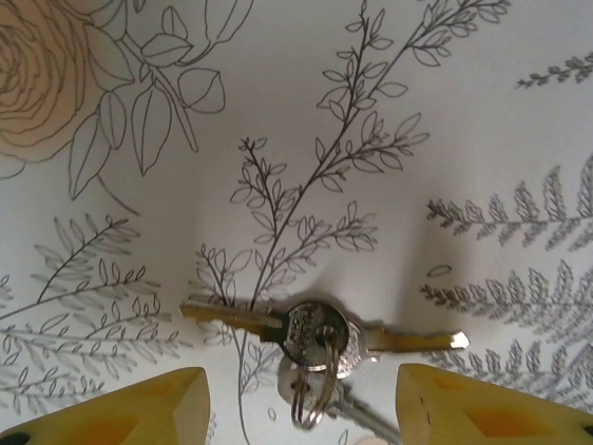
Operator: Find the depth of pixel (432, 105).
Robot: 7.9 cm
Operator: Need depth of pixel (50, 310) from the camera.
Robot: 10.0 cm
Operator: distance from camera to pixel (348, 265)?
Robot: 9.2 cm
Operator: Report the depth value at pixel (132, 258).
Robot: 9.4 cm
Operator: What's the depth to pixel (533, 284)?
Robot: 9.2 cm
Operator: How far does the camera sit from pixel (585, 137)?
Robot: 8.0 cm
